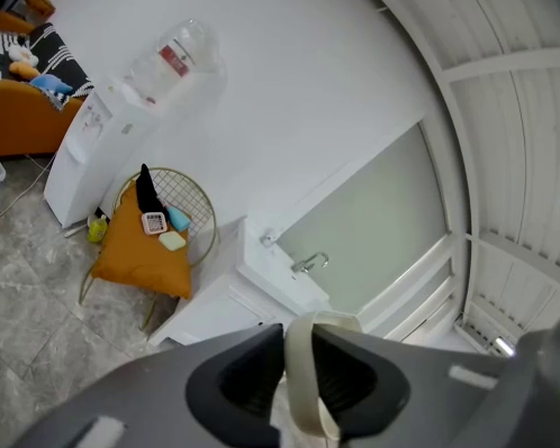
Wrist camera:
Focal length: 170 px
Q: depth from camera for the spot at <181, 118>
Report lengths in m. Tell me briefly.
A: The estimated depth of the spot at <181, 118> from the camera is 0.808 m.
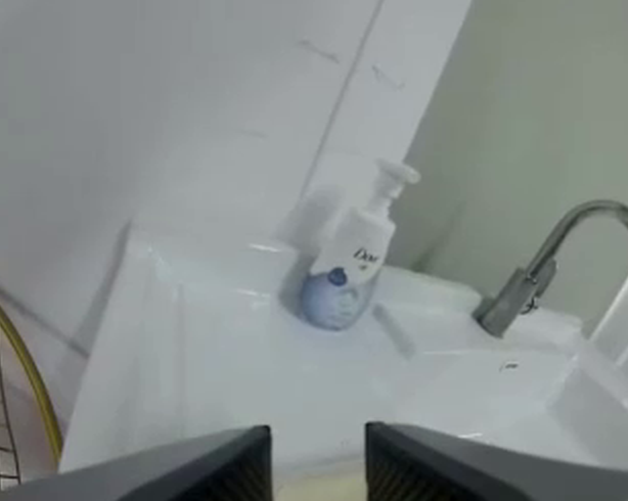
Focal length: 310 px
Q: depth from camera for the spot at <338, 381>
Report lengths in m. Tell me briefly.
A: The estimated depth of the spot at <338, 381> from the camera is 0.235 m.
